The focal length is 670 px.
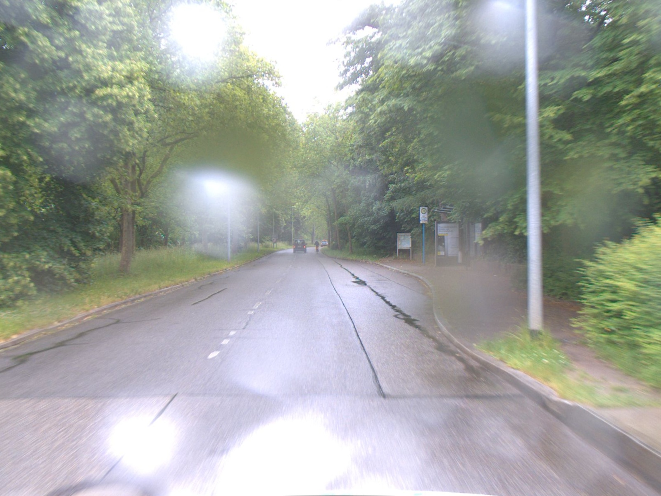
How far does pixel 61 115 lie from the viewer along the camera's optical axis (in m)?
16.4

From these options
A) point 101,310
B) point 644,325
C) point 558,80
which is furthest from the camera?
point 101,310

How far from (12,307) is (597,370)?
12504 mm

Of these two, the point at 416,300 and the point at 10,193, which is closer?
the point at 10,193

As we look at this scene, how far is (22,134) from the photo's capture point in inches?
629

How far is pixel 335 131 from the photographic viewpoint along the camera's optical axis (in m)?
64.8

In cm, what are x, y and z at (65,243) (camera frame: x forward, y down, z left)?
(1774, -11, 703)

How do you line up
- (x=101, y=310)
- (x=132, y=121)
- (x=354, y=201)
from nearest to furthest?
(x=101, y=310) < (x=132, y=121) < (x=354, y=201)

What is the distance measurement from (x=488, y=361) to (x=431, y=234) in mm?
34433

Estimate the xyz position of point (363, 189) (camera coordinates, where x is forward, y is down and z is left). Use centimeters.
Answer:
(5556, -462, -277)

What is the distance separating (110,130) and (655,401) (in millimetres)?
14261

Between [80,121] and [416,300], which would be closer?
[80,121]

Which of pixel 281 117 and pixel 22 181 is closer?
pixel 22 181

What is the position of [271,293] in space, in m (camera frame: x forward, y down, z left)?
(20.37, 1.31, 1.80)

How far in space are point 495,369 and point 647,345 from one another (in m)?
1.77

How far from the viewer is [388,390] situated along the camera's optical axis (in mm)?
7207

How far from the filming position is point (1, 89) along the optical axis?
615 inches

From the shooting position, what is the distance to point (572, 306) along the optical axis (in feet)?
47.6

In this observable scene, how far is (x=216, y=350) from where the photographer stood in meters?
9.75

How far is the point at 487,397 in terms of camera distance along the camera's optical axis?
6972 mm

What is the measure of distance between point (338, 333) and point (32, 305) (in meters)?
7.76

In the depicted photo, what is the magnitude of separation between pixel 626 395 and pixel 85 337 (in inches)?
355

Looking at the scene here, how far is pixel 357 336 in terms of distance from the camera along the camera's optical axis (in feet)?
37.5
